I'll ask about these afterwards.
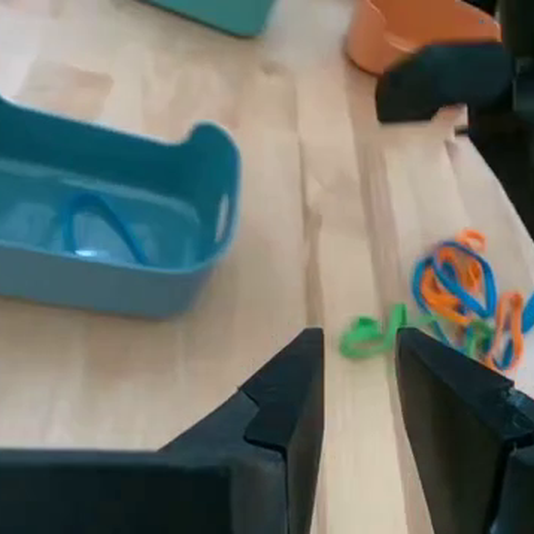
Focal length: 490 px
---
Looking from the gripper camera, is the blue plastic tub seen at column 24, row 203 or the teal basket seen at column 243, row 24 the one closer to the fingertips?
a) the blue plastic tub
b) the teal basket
a) the blue plastic tub
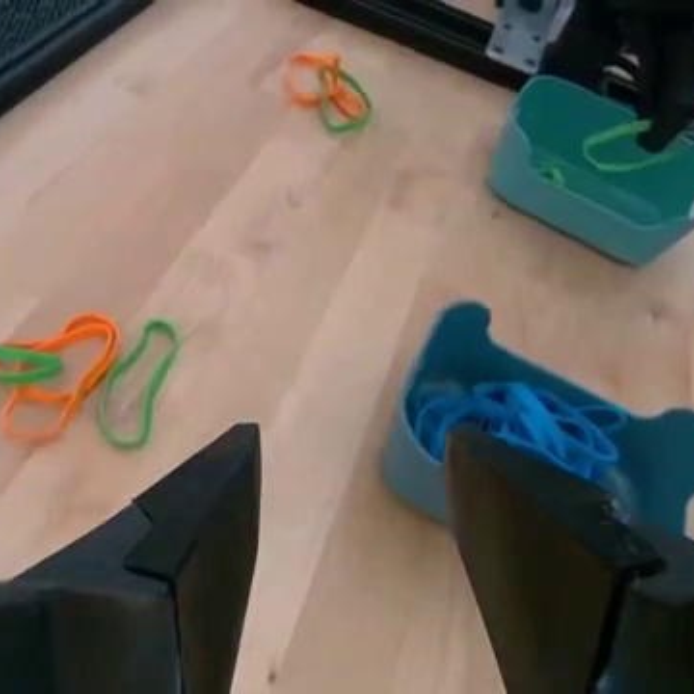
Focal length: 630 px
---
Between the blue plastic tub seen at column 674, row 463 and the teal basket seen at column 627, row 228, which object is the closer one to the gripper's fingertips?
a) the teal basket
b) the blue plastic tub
b) the blue plastic tub
